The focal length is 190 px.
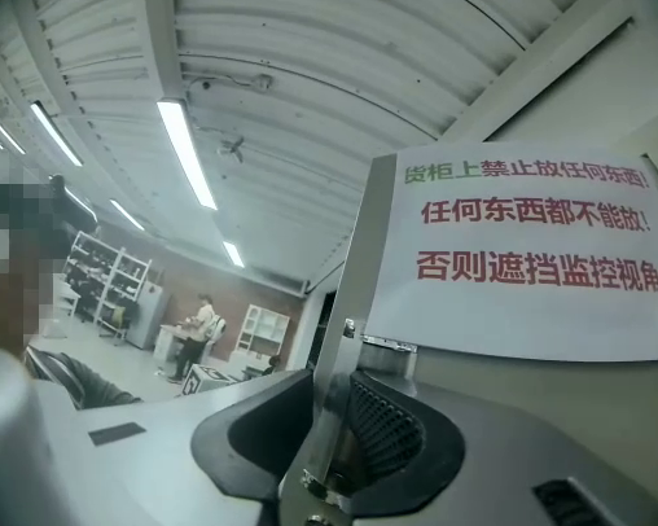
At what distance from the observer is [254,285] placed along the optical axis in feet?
15.558

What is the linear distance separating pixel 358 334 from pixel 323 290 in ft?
13.612

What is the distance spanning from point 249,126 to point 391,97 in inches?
41.44

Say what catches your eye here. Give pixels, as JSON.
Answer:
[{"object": "paper notice", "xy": [534, 251]}]

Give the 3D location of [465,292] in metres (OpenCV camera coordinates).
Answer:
(0.077, 0.016, 0.095)

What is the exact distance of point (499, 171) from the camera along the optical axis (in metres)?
0.106

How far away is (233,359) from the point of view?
149.78 inches

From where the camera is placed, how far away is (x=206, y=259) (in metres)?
4.563

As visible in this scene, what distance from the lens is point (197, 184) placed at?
1495 millimetres

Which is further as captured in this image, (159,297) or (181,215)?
(159,297)

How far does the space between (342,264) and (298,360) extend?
231.2 centimetres

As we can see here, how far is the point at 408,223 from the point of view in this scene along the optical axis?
0.401ft

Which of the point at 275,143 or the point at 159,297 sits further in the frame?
the point at 159,297

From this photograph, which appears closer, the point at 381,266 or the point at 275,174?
the point at 381,266

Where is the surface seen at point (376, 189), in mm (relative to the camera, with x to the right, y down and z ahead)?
(36, -56, 143)

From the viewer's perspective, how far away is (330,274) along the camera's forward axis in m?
3.162

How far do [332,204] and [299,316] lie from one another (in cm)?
348.6

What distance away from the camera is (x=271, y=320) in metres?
4.556
